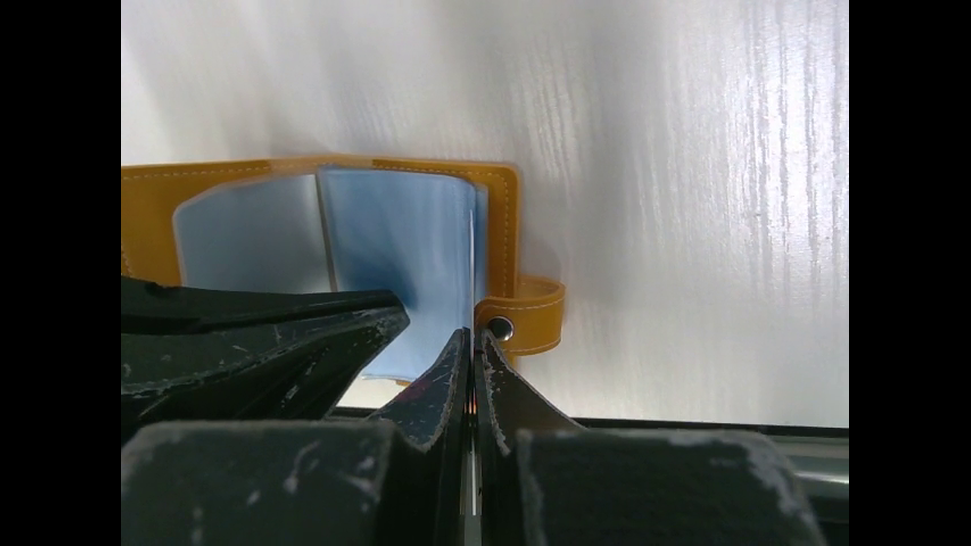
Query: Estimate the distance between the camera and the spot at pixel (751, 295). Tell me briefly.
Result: Maybe 14.3 cm.
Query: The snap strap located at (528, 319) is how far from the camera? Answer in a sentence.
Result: That's 15.9 cm.
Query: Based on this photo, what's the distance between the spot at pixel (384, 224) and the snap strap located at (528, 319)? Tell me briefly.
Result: About 6.5 cm, straight-line.
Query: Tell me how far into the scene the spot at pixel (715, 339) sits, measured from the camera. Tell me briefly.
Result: 15.3 cm.
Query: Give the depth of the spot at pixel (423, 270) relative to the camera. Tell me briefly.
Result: 17.0 cm from the camera.
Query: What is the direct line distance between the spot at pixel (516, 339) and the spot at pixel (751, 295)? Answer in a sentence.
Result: That's roughly 7.9 cm.
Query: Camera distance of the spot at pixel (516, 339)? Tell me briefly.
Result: Roughly 16.2 cm from the viewpoint.
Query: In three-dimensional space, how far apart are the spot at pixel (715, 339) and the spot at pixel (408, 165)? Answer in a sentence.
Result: I'd say 12.5 cm.
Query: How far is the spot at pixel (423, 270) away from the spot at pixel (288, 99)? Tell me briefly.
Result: approx 8.6 cm
